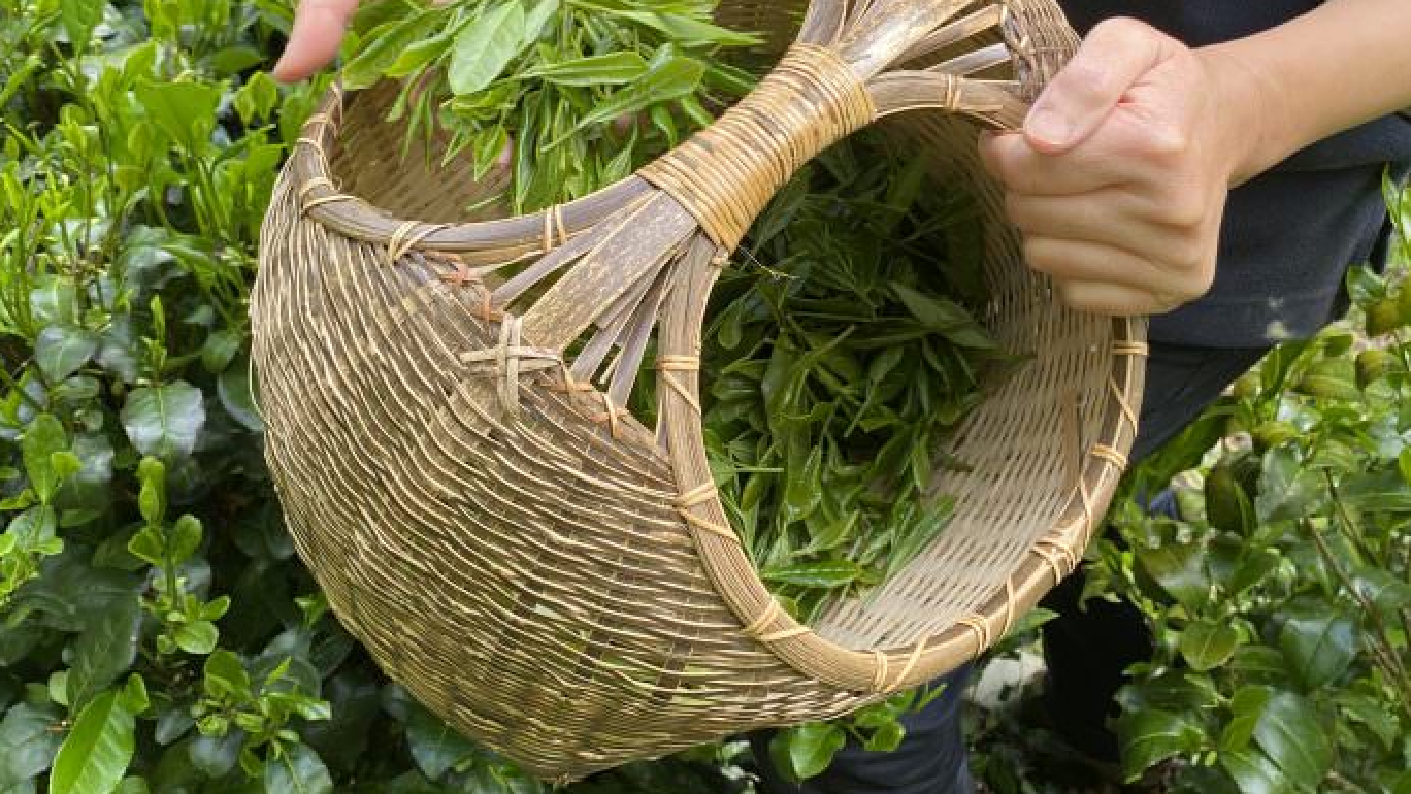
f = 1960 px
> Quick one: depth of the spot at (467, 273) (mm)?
643 millimeters
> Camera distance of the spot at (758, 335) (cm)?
84.2 centimeters
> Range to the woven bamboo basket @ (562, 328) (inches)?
24.9 inches
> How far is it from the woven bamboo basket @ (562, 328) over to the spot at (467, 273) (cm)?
3.7 centimeters
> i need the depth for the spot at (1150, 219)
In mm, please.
687 millimeters
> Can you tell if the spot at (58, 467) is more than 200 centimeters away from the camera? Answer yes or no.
no
